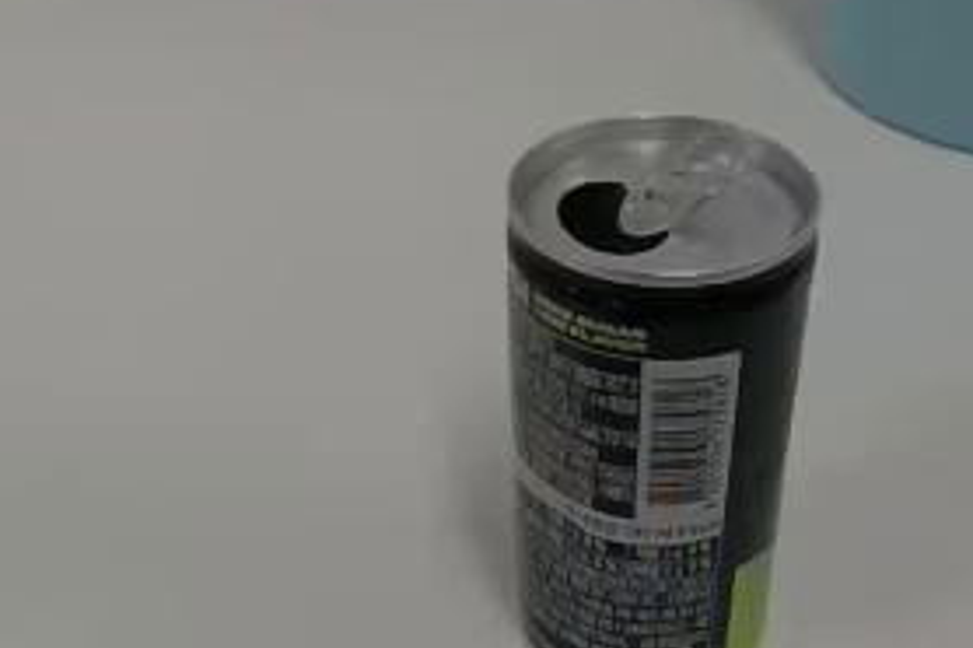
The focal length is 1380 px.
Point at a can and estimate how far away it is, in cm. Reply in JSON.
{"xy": [656, 316], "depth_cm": 21.5}
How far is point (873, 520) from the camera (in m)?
0.318
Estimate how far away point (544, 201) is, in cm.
23.3
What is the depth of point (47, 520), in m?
0.321
